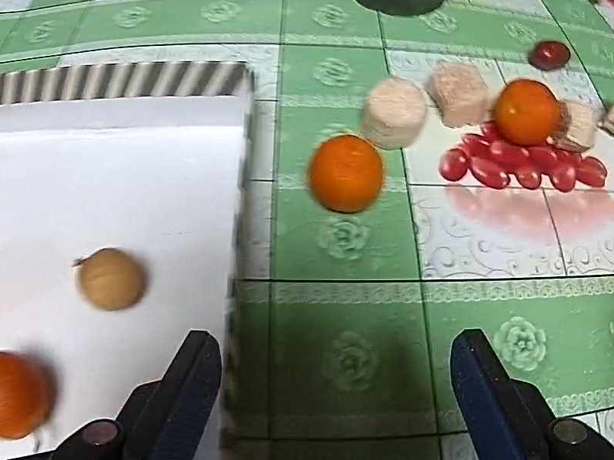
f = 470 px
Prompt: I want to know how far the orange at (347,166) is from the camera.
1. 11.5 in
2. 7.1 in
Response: 2

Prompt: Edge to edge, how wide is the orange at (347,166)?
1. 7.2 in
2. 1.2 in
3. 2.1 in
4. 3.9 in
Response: 2

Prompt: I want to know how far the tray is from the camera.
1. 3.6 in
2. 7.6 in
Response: 2

